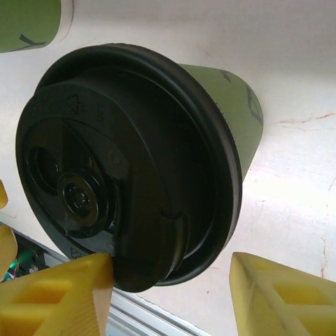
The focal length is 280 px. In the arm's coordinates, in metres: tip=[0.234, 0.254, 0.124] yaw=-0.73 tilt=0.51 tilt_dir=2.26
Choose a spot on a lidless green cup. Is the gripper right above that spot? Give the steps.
Lidless green cup: pixel (2, 28)
Spot straight below the gripper: (171, 266)
Offset right in the picture ≈ -0.147 m
Offset up in the picture ≈ 0.082 m
Picture right, in the arm's axes = (cos(yaw), sin(yaw)) = (cos(-0.73), sin(-0.73)) = (0.745, -0.667)
Picture up, in the arm's axes = (-sin(yaw), cos(yaw)) = (0.667, 0.745)
Move = offset right × picture right + offset up × picture up = -0.147 × (0.745, -0.667) + 0.082 × (0.667, 0.745) = (-0.055, 0.159) m
New position = tip + move = (0.234, 0.254) + (-0.055, 0.159) = (0.179, 0.413) m
Length of the move = √((-0.055)² + 0.159²) = 0.168 m
Lined up (within 0.02 m)? 0.168 ≥ 0.02, so no
